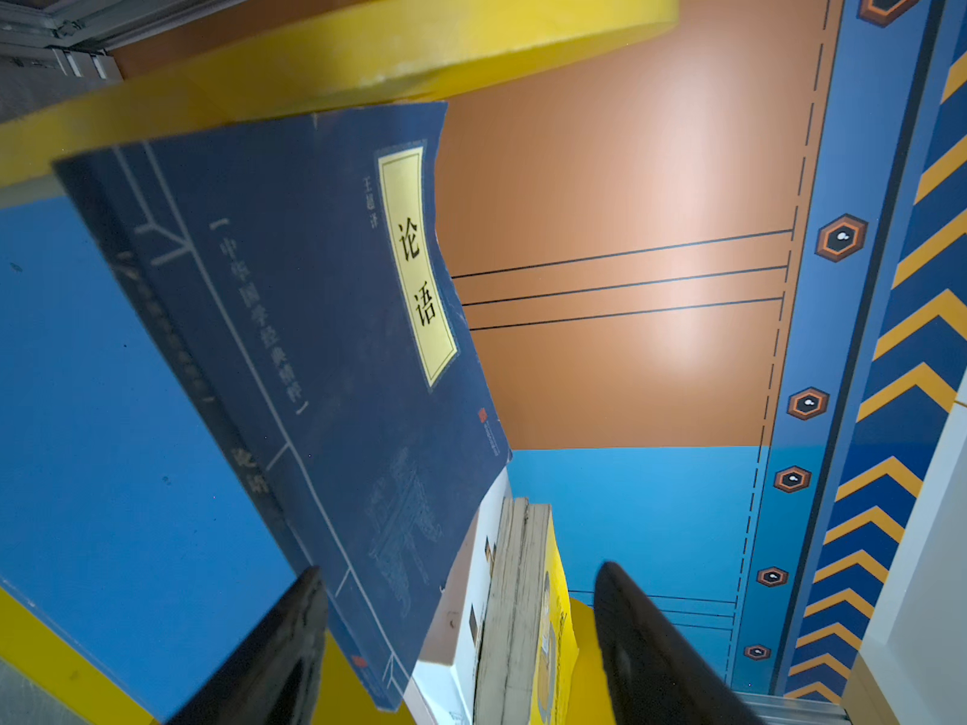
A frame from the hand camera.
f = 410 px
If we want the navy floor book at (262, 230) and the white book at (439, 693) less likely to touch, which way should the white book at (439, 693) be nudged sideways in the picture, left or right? right
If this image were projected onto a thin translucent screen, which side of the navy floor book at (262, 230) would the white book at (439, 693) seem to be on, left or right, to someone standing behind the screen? left
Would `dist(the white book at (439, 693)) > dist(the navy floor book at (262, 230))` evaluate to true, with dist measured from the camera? yes
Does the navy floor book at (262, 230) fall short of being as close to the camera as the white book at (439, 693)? no
